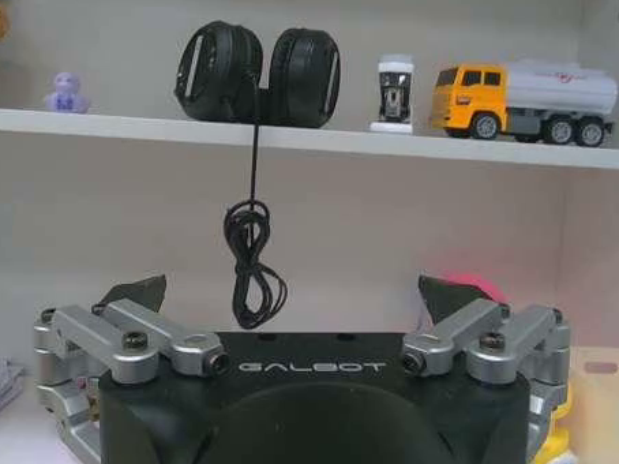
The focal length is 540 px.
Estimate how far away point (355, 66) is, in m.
0.713
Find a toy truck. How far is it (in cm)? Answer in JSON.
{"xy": [525, 100], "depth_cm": 59.6}
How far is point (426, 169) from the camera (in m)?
0.728
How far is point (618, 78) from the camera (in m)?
0.657
